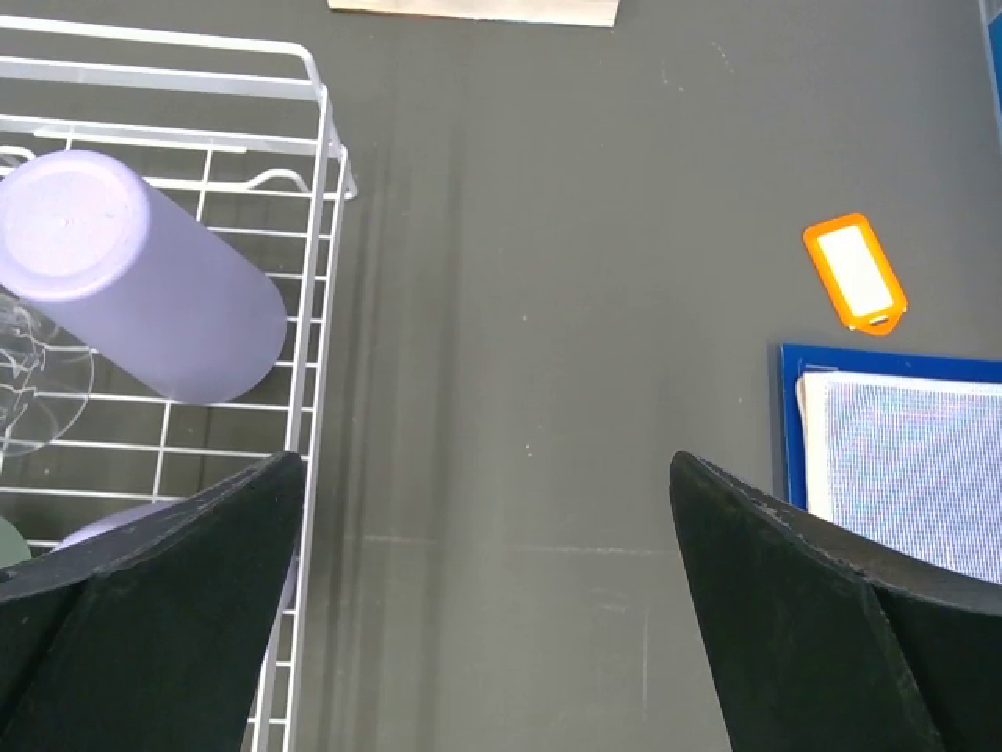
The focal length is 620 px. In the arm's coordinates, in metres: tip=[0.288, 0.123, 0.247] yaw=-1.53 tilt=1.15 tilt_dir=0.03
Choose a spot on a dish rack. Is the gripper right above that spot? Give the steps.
Dish rack: at (144, 447)
Spot straight below the gripper: (479, 518)
Offset right in the picture ≈ -0.206 m
Offset up in the picture ≈ 0.038 m
Picture right, in the arm's axes = (cos(yaw), sin(yaw)) = (cos(-1.53), sin(-1.53)) = (0.041, -0.999)
Picture up, in the arm's axes = (-sin(yaw), cos(yaw)) = (0.999, 0.041)
Move = offset right × picture right + offset up × picture up = -0.206 × (0.041, -0.999) + 0.038 × (0.999, 0.041) = (0.030, 0.207) m
Goal = tip + move = (0.288, 0.123) + (0.030, 0.207) = (0.318, 0.330) m
Length of the move = √(0.030² + 0.207²) = 0.209 m
Lined up (within 0.02 m)? 0.209 ≥ 0.02, so no
